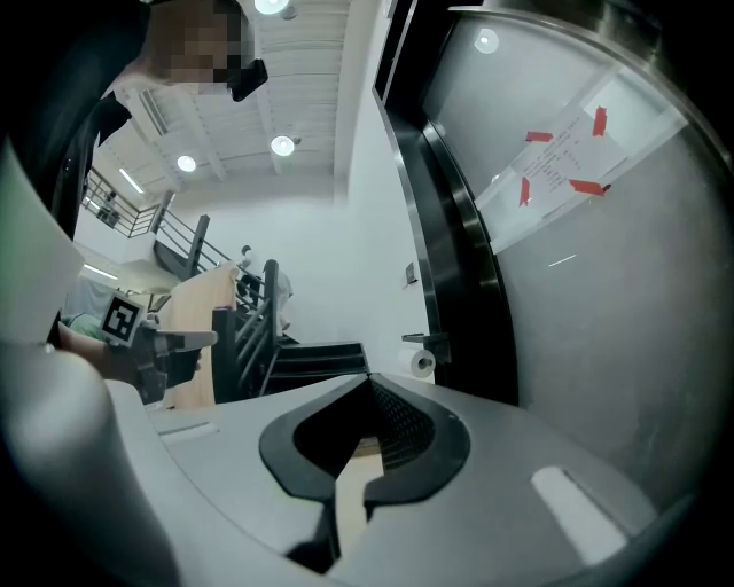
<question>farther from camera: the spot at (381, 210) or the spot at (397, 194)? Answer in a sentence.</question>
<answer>The spot at (381, 210) is more distant.</answer>
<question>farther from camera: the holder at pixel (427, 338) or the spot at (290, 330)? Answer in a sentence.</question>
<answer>The spot at (290, 330) is more distant.</answer>
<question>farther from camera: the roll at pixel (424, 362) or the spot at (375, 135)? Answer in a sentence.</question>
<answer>The spot at (375, 135) is more distant.</answer>
